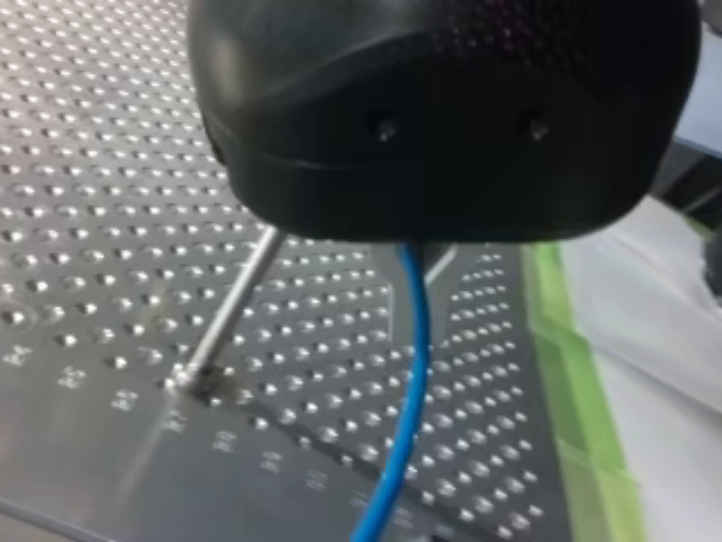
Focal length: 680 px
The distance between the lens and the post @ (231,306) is 25.3 cm.
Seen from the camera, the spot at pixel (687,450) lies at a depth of 44.6 cm.
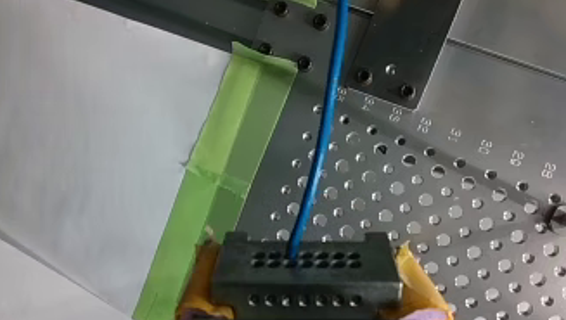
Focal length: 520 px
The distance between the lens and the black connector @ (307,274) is 11.3 cm.
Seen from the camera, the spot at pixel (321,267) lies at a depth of 11.7 cm.
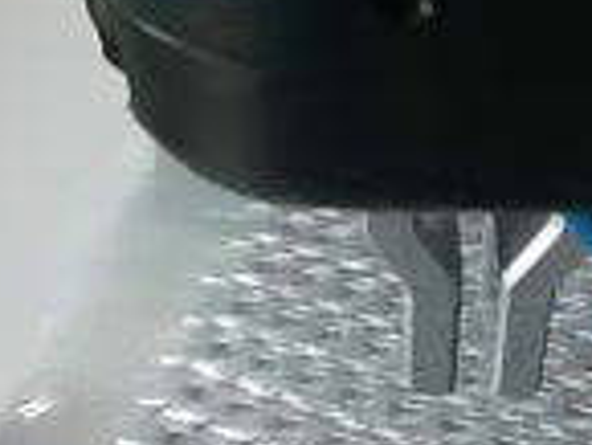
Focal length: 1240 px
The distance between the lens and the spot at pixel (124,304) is 50.6 cm.
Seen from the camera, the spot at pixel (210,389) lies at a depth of 47.3 cm.
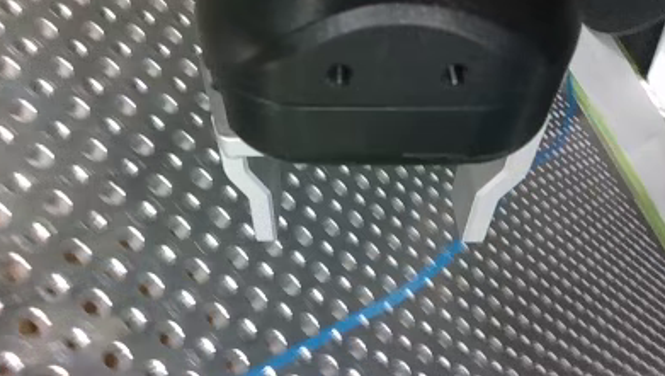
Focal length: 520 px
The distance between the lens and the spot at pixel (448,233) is 32.7 cm.
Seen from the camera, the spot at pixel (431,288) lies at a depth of 29.0 cm.
